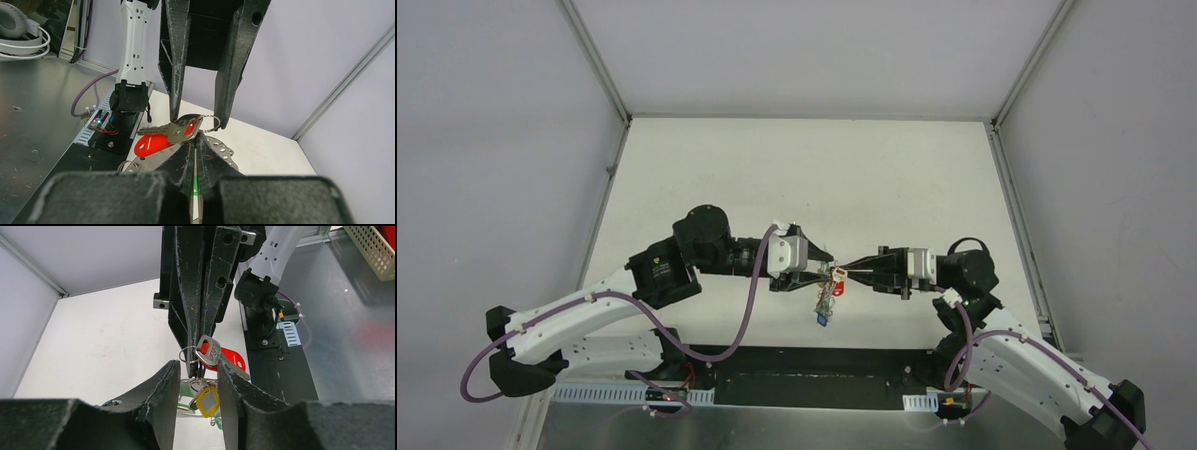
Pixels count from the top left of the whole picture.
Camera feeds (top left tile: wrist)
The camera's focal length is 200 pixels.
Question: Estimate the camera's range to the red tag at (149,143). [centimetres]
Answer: The camera is 14.0 centimetres from the red tag at (149,143).

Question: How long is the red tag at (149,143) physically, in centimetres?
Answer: Best guess, 2.5 centimetres.

